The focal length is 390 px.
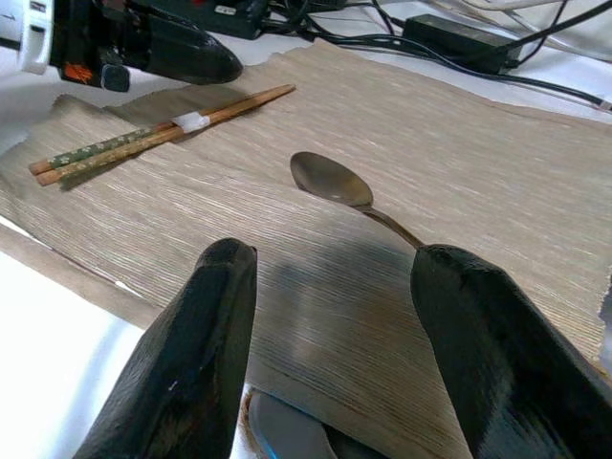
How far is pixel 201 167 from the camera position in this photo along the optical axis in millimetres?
231

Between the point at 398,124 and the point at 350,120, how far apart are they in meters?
0.040

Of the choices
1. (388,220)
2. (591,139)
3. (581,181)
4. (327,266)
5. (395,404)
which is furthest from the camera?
(591,139)

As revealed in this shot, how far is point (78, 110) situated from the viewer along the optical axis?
10.22 inches

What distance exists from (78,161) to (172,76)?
7.8 centimetres

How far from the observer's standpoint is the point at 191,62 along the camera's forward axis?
23.7 cm

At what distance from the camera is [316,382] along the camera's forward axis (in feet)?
0.455

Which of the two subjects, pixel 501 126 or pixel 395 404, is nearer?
pixel 395 404

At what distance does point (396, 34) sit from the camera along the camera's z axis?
19.23 inches

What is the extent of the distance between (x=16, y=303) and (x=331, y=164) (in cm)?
18.2

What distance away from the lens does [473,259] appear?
0.083 meters

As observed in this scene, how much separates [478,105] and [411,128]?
99 millimetres

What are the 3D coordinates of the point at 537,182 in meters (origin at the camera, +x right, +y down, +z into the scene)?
(0.161, -0.028, 0.261)

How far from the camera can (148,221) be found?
19.3cm

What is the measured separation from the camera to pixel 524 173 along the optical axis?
269mm

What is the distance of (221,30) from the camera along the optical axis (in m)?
0.440

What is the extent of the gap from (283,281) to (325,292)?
19 mm

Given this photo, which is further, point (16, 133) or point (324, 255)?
point (16, 133)

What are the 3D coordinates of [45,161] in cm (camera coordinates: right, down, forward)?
(-13.6, -3.3, 20.0)

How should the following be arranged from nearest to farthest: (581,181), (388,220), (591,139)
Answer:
1. (388,220)
2. (581,181)
3. (591,139)

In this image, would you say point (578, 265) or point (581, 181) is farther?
point (581, 181)

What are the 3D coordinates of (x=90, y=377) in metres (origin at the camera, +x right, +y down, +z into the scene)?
(-0.080, 0.057, 0.141)
